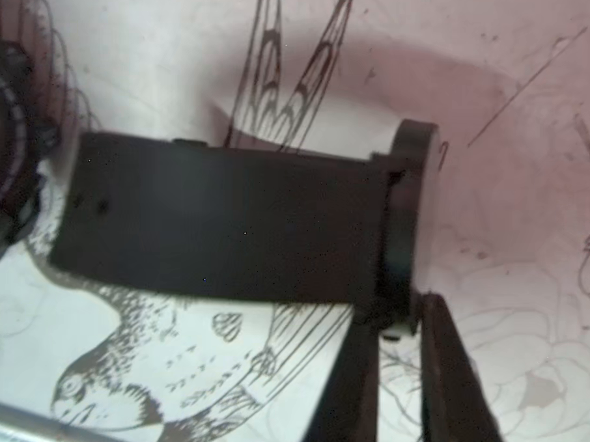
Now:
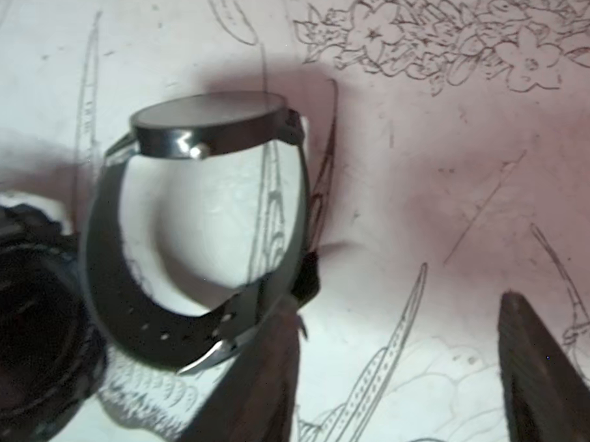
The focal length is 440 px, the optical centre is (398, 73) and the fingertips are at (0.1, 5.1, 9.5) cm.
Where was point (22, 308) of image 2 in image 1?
out of view
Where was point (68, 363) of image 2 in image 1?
out of view
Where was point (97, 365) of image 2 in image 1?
[25, 207]
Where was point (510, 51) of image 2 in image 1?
out of view
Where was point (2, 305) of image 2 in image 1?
out of view
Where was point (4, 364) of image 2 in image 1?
out of view
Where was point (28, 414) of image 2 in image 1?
out of view
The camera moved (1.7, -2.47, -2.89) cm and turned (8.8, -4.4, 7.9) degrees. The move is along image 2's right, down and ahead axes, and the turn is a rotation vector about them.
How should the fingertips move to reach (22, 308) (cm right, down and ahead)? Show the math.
Same point in image 1: out of view, so can't triangulate
Depth ≈ 11.6 cm
Right of the camera ≈ -9.9 cm
Down from the camera ≈ 5.8 cm
From the fingertips = (right, down, depth) - fingertips = (-9.9, 5.8, 11.6) - (0.1, 5.1, 9.5) = (-10.0, 0.7, 2.1) cm
Between the fingers? no
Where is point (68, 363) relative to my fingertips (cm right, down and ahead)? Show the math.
Same point in image 1: out of view, so can't triangulate
Depth ≈ 11.9 cm
Right of the camera ≈ -9.0 cm
Down from the camera ≈ 7.4 cm
From the fingertips = (right, down, depth) - fingertips = (-9.0, 7.4, 11.9) - (0.1, 5.1, 9.5) = (-9.1, 2.3, 2.4) cm
Between the fingers? no
